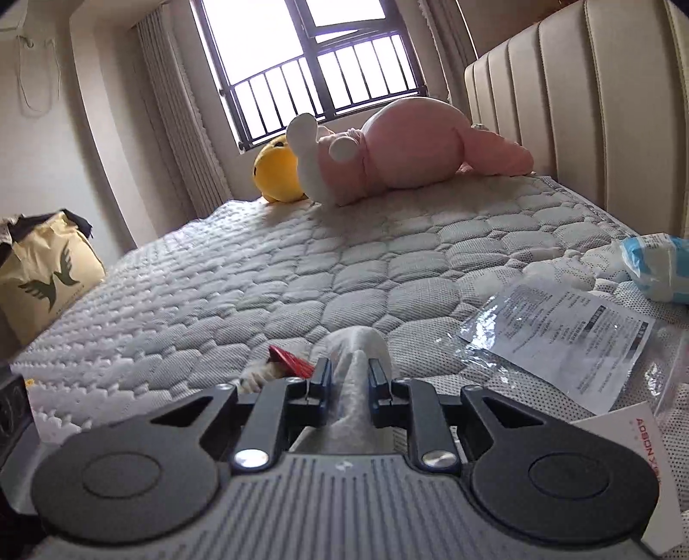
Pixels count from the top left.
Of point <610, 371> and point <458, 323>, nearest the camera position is point <610, 371>.
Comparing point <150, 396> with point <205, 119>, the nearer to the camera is point <150, 396>.
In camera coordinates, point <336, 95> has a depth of 185.5 centimetres.
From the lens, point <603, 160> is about 33.0 centimetres away.
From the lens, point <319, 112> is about 192.3 centimetres away.
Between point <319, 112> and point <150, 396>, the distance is 209.6 centimetres.
